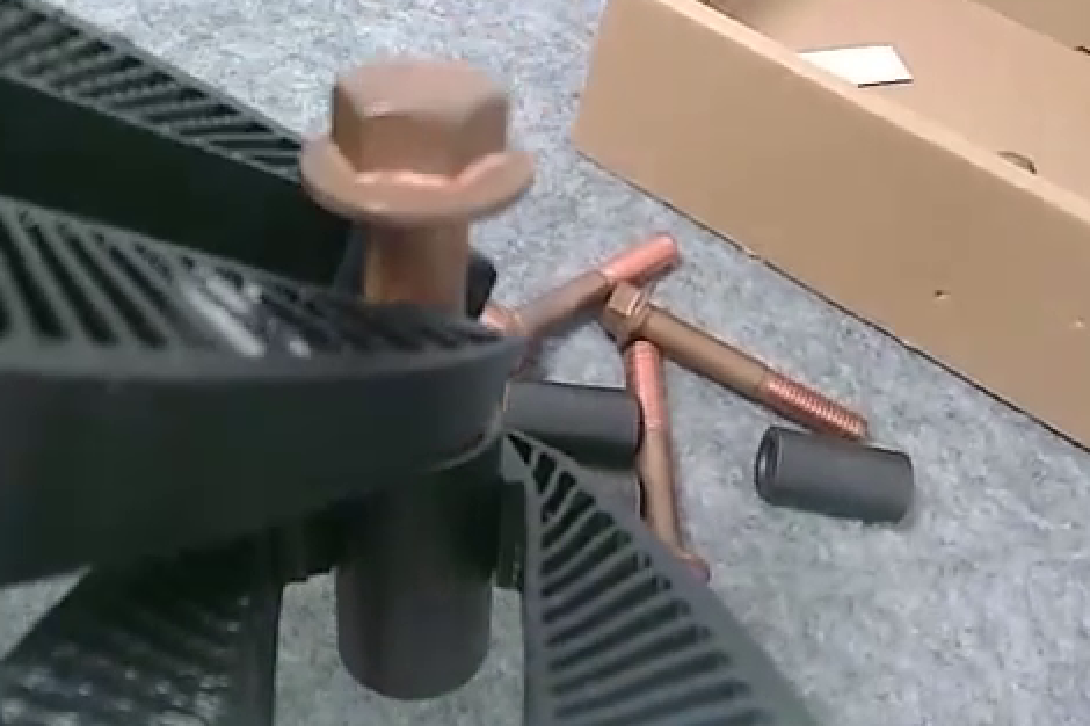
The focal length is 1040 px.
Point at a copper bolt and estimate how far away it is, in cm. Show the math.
Location: (631, 318)
Opposite edges: (606, 305), (864, 420)
Apparent span = sqrt((864 - 606)^2 + (420 - 305)^2) = 282 px
Real span: about 7.4 cm
Depth = focal length * real span / apparent span = 1040 * 7.4 / 282 = 27.3 cm
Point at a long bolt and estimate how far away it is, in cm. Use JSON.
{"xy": [648, 260], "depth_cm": 30.4}
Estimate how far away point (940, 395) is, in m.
0.295
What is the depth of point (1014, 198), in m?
0.253
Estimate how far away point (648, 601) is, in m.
0.094
